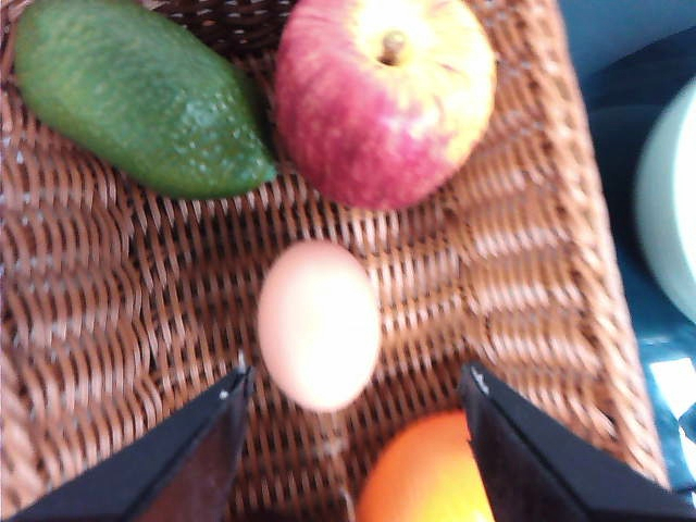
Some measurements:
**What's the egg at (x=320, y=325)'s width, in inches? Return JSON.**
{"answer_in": 1.7}

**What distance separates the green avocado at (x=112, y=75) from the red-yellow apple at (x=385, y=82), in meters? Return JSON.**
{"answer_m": 0.078}

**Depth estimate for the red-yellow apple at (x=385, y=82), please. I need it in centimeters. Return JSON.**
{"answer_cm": 13.6}

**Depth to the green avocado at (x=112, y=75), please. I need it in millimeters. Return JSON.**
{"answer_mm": 141}

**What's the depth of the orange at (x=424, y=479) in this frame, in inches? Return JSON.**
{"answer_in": 6.1}

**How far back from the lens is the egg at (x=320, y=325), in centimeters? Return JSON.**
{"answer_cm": 16.3}

